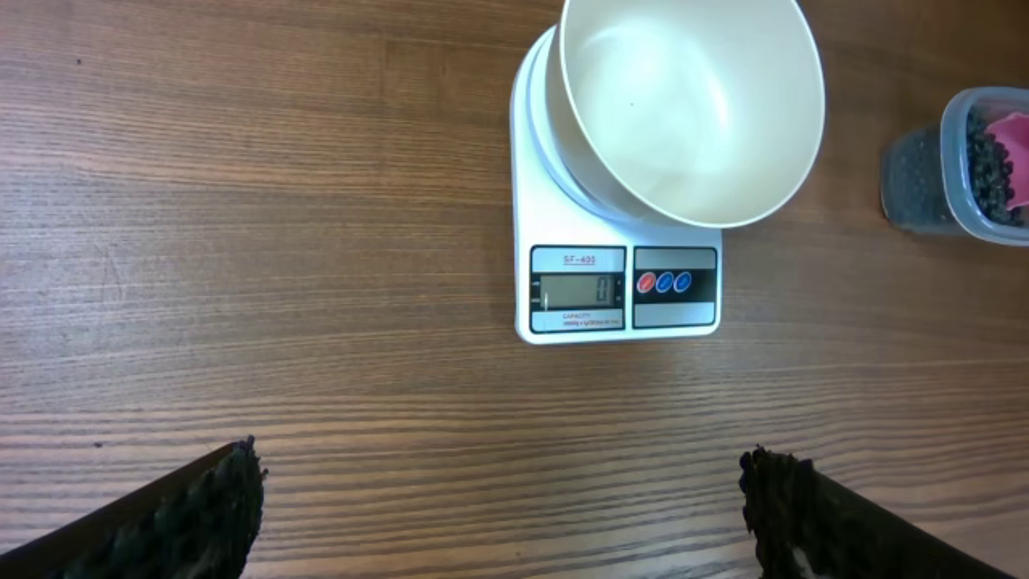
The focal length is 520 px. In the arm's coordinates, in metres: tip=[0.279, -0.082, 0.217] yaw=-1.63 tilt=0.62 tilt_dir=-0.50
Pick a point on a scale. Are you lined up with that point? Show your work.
Scale: at (616, 274)
Spot straight below the gripper: (400, 381)
Offset right in the picture ≈ 0.134 m
Offset up in the picture ≈ 0.070 m
Picture right, in the arm's axes = (cos(yaw), sin(yaw)) = (cos(-1.63), sin(-1.63)) = (-0.059, -0.998)
Picture up, in the arm's axes = (-sin(yaw), cos(yaw)) = (0.998, -0.059)
Move = offset right * picture right + offset up * picture up = 0.134 * (-0.059, -0.998) + 0.070 * (0.998, -0.059) = (0.062, -0.138) m
Target = tip + move = (0.279, -0.082) + (0.062, -0.138) = (0.341, -0.220) m
Length of the move = sqrt(0.062^2 + (-0.138)^2) = 0.151 m
Lined up (within 0.02 m)? 0.151 >= 0.02, so no
